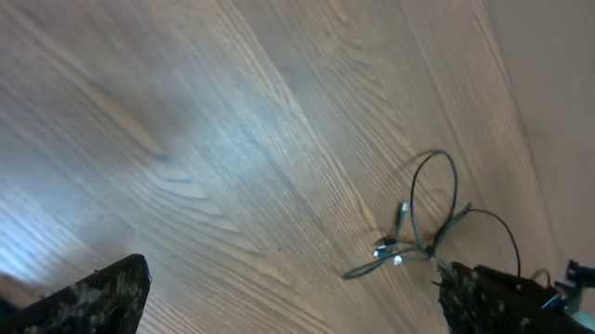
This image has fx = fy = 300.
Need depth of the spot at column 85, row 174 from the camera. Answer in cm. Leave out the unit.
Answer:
30.0
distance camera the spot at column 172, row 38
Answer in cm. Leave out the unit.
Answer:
31.0
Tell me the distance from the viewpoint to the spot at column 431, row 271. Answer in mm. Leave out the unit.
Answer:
565
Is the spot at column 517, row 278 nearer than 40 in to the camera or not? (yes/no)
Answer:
yes
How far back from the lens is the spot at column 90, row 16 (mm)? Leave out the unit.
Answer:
279
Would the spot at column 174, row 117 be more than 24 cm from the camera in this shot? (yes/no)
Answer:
yes
